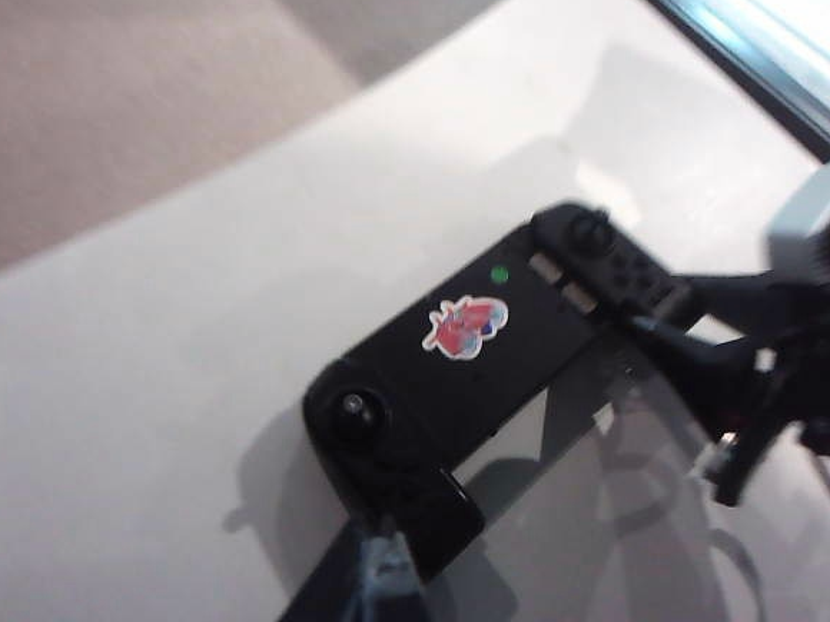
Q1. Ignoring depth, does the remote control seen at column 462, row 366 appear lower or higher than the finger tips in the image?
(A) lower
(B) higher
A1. (B)

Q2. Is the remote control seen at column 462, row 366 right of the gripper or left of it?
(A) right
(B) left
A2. (A)

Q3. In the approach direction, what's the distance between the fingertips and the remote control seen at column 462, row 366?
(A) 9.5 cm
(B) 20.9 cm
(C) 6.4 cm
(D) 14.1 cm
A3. (B)

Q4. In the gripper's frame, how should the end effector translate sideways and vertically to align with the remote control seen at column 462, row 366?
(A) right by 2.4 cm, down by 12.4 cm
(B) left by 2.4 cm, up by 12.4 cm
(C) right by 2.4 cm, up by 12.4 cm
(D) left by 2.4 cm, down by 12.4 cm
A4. (A)

